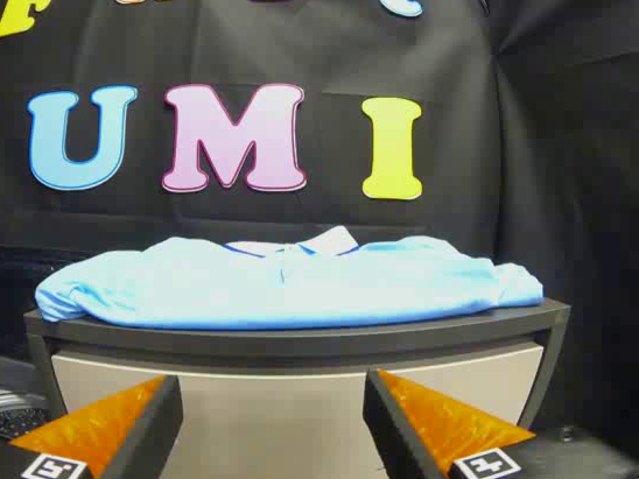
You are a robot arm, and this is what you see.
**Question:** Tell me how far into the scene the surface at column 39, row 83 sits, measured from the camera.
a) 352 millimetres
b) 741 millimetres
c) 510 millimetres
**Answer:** b

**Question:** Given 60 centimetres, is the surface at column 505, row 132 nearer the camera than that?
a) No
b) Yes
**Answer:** a

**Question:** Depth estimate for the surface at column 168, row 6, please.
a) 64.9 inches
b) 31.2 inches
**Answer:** b

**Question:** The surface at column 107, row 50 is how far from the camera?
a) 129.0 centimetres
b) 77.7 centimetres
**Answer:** b

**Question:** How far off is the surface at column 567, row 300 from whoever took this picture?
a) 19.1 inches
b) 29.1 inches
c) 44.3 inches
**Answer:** b

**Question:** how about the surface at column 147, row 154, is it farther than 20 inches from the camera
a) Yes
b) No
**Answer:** a

